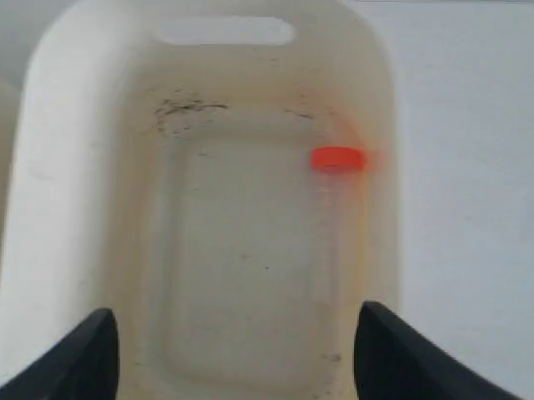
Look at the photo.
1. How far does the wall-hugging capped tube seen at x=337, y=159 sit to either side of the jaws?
right 3 inches
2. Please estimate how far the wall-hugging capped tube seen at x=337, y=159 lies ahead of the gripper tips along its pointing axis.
about 8 inches
